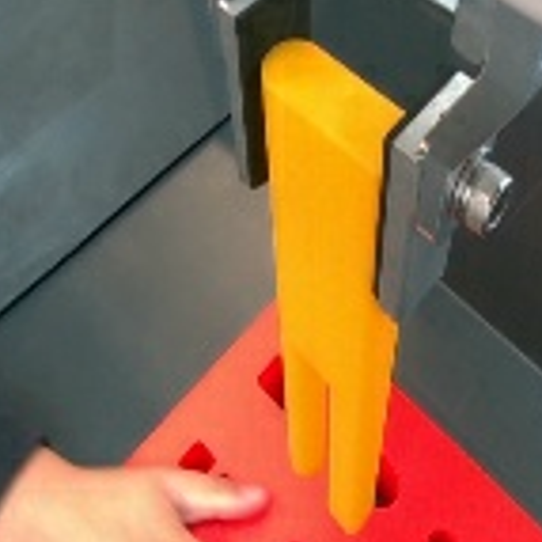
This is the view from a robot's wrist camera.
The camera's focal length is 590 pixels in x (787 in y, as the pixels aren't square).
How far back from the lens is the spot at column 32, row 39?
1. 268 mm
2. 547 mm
2
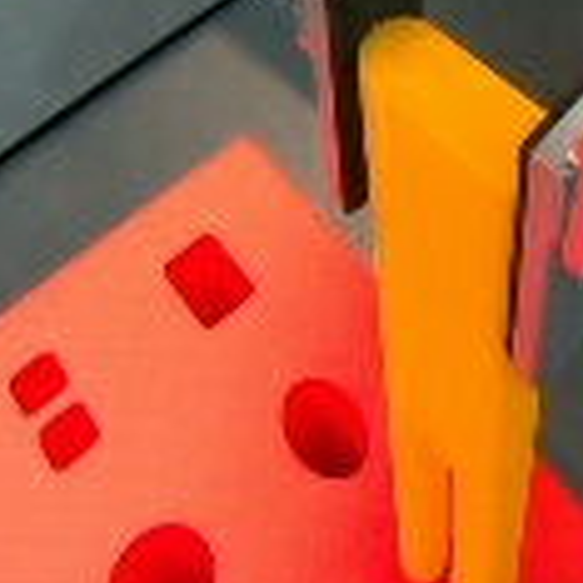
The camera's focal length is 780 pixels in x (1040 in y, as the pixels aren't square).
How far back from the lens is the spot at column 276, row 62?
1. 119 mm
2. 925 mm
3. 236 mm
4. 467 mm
4
